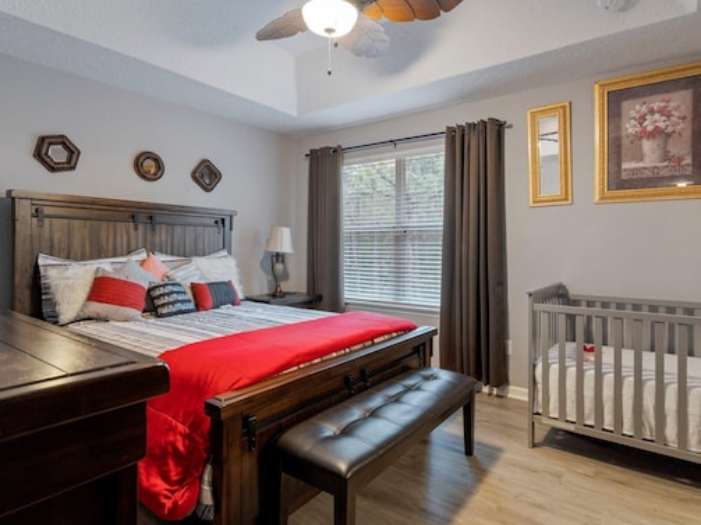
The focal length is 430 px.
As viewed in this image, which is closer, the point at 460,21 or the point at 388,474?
the point at 388,474

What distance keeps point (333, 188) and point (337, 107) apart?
0.83m

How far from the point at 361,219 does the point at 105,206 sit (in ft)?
7.29

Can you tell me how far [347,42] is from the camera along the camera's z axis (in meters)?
2.50

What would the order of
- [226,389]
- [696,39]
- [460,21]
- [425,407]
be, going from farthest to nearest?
1. [460,21]
2. [696,39]
3. [425,407]
4. [226,389]

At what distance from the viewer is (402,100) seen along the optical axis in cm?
356

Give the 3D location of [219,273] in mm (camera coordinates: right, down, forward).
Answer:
(-1118, 98, 3728)

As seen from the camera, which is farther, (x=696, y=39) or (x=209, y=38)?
(x=209, y=38)

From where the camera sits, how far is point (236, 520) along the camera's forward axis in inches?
60.1

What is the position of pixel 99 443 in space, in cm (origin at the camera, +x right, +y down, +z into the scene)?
(-31, 23, 55)

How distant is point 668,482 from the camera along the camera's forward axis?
6.92ft

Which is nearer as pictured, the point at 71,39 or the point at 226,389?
the point at 226,389

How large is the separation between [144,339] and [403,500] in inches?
59.8

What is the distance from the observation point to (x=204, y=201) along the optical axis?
403 cm

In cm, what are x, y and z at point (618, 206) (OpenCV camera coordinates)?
(185, -38, 292)

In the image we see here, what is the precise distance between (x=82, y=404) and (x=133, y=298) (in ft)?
8.54

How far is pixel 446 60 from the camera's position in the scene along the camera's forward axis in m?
3.06

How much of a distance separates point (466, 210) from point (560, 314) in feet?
4.13

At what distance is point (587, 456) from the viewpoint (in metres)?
2.39

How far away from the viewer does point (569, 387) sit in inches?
95.5

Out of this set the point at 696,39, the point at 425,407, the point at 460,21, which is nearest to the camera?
the point at 425,407

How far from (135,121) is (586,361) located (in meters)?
3.68

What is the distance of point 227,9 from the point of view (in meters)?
3.09
